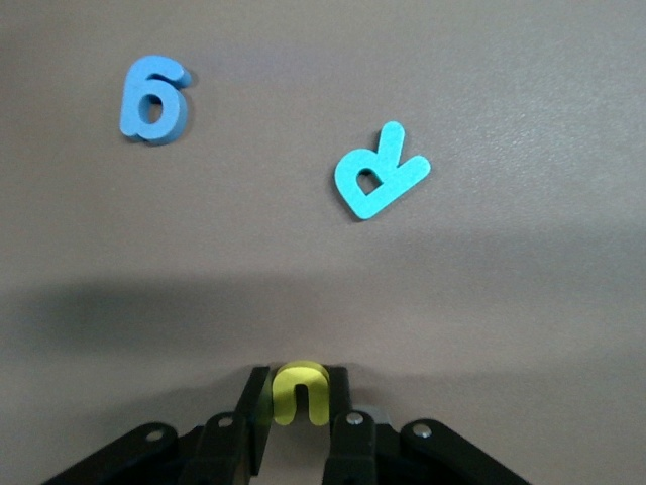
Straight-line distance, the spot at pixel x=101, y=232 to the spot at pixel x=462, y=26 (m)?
0.170

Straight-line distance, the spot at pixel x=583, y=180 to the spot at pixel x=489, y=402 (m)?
0.096

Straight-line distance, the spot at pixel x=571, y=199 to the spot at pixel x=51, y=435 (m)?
0.240

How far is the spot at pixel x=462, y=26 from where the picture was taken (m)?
0.153

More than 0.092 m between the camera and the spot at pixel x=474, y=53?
Yes.

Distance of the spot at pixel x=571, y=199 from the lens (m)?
0.153

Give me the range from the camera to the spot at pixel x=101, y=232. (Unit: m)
0.165

